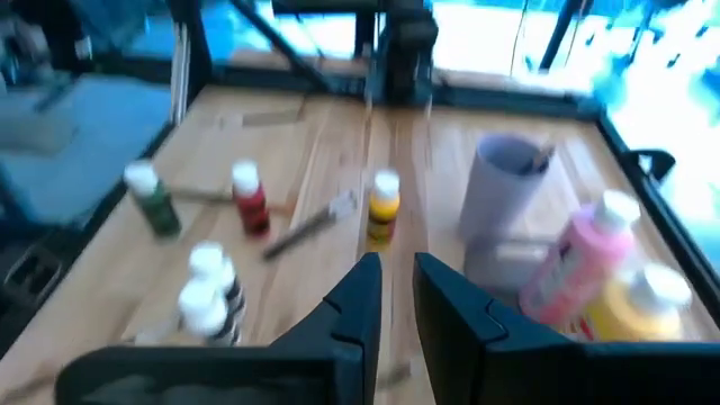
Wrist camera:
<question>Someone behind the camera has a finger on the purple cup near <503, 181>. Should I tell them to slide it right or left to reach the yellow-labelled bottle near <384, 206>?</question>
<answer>Left</answer>
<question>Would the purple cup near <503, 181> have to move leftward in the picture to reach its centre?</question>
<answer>Yes</answer>
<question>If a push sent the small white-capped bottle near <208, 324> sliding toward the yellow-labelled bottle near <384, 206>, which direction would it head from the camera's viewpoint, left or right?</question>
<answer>Right</answer>
